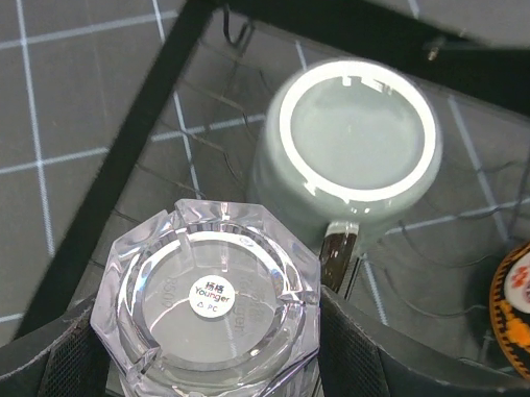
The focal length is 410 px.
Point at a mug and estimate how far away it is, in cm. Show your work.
Position in the image: (348, 154)
Edges: (274, 98), (402, 214)
Size in the image = sqrt((402 - 274)**2 + (214 - 98)**2) = 173 px
Physical size ~ 7.9 cm
Distance = focal length * physical size / size in the image = 410 * 7.9 / 173 = 18.7 cm
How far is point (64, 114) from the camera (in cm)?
31.1
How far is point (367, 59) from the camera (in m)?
0.289
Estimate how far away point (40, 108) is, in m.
0.312
